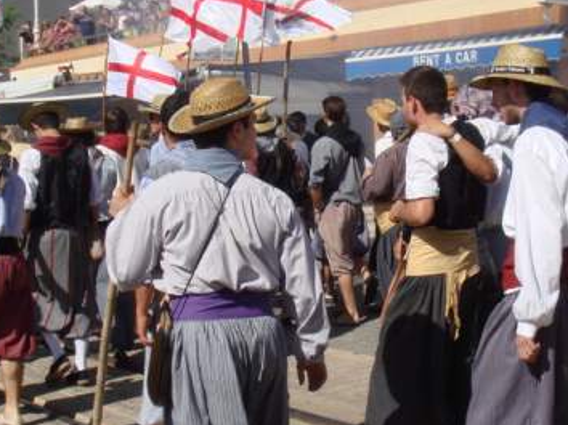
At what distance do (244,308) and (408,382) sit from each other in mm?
1330

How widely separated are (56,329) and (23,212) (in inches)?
51.9

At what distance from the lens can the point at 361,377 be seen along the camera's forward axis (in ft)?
25.3

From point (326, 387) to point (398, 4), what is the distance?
15539mm

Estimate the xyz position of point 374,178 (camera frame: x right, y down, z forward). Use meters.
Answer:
(0.50, -0.19, 5.95)

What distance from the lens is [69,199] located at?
317 inches

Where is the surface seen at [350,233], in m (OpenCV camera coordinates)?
(0.61, 0.19, 9.84)

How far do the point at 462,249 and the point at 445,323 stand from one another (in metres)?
0.36

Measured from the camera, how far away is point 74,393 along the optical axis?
7817mm

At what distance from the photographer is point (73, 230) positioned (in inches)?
320

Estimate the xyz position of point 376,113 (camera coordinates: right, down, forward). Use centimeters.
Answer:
(76, -82, 881)

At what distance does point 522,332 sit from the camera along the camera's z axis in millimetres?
4015

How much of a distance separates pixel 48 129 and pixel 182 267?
4.45 m

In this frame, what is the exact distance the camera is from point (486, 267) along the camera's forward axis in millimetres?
5132

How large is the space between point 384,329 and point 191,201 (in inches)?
61.3

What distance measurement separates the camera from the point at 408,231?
520 centimetres

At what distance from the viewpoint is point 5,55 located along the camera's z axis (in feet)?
138

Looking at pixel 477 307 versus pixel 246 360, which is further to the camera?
pixel 477 307

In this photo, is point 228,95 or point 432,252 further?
point 432,252

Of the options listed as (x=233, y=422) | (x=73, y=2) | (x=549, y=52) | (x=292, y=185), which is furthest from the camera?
(x=73, y=2)

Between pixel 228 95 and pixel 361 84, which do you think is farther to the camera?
pixel 361 84

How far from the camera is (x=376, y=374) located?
5080 mm

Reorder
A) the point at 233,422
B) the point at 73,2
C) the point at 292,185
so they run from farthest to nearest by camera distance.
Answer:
1. the point at 73,2
2. the point at 292,185
3. the point at 233,422
